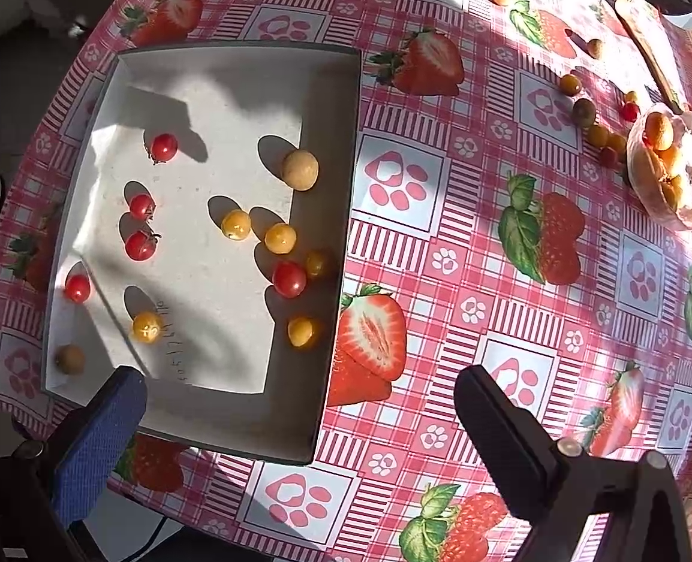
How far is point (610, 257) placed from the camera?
270mm

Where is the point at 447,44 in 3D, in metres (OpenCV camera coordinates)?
(0.102, -0.217, 0.284)

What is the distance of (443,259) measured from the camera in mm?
263

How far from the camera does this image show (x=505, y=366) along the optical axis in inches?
10.09

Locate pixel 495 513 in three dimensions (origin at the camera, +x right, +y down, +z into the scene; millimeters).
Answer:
(129, 190, 243)

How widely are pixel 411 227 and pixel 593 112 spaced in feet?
0.723

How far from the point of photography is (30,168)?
21.1cm

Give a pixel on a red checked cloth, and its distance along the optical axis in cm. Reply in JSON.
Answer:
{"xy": [477, 275], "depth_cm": 26.3}

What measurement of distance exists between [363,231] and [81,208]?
22.4 cm

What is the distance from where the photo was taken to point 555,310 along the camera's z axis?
0.263m

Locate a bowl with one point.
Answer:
[668, 180]

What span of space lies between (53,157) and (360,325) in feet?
0.960

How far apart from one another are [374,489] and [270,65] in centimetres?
34.1

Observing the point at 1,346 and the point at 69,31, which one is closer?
the point at 1,346

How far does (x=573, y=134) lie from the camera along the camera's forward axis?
28.2cm

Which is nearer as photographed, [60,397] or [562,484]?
[562,484]

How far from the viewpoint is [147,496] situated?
22.6cm

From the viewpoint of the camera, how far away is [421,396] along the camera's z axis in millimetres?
252

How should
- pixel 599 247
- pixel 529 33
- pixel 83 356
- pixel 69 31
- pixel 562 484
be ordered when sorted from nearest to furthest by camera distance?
pixel 562 484 → pixel 83 356 → pixel 599 247 → pixel 529 33 → pixel 69 31
